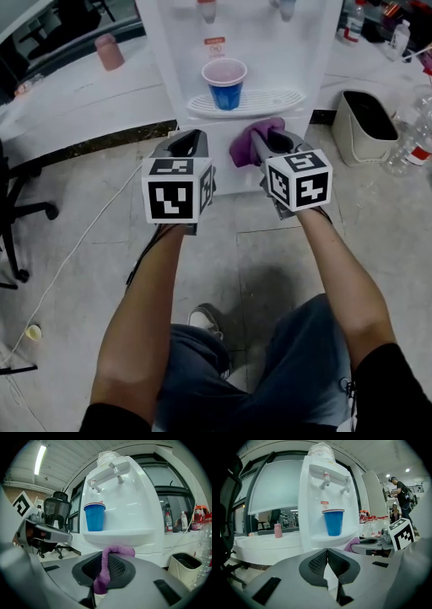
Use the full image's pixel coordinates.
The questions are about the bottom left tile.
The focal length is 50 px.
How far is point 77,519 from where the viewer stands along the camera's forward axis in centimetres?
166.1

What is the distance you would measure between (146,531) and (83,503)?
0.859 feet

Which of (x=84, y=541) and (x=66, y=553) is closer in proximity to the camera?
(x=84, y=541)

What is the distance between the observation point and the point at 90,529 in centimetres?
14.0

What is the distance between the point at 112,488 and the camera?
0.175 m

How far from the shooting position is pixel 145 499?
10.9 centimetres

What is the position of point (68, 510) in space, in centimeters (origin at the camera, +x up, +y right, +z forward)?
(30.6, -72.5, 80.8)

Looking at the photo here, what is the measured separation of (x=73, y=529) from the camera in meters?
1.793

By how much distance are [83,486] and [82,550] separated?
203.9 centimetres

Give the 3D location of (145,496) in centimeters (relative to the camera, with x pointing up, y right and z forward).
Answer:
(8.4, 11.2, 10.8)

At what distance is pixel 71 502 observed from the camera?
5.948 feet

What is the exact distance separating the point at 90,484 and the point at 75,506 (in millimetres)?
1826

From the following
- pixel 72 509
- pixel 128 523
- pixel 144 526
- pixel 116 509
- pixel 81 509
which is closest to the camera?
pixel 144 526

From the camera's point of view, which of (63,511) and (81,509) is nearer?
(81,509)

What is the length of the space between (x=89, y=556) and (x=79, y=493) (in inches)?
83.59

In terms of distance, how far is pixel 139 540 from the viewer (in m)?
0.092

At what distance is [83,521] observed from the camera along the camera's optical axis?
0.205 metres
